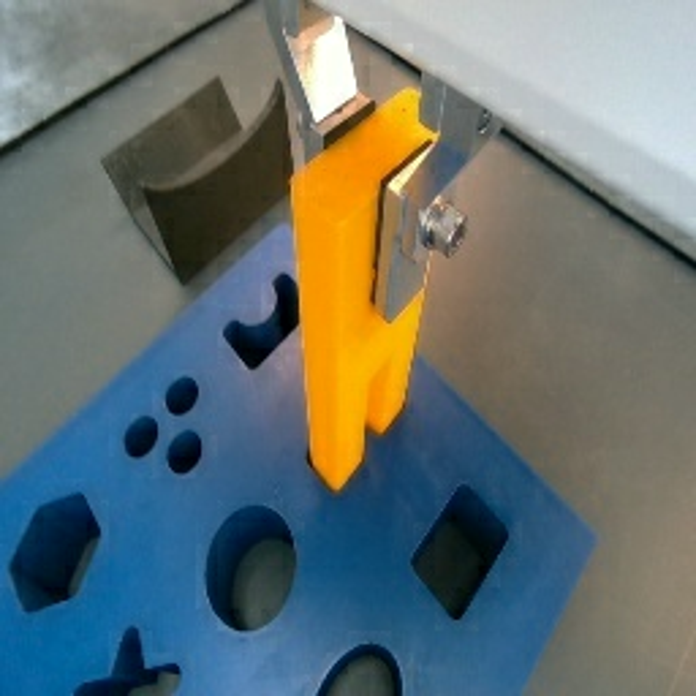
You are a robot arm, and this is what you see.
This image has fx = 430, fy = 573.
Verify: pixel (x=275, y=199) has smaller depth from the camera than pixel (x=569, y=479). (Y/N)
N.

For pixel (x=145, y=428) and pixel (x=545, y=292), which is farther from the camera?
pixel (x=545, y=292)

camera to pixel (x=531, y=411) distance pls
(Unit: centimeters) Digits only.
28.3

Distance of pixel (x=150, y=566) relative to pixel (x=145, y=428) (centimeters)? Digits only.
6.1

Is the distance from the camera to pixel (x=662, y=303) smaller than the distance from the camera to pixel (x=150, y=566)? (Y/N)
N.

